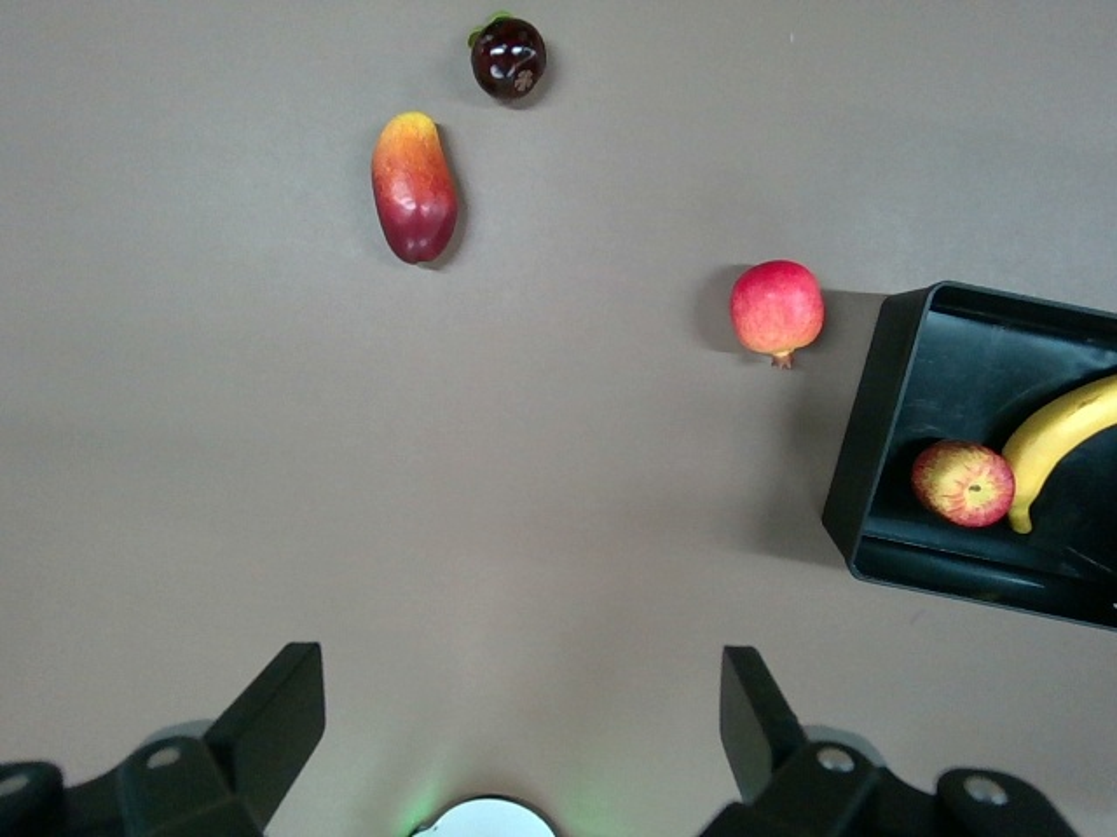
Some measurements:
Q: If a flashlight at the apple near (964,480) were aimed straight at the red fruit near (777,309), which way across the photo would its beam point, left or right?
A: left
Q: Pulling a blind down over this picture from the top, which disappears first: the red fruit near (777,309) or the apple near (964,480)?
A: the red fruit
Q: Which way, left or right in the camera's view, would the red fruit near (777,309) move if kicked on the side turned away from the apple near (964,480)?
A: right
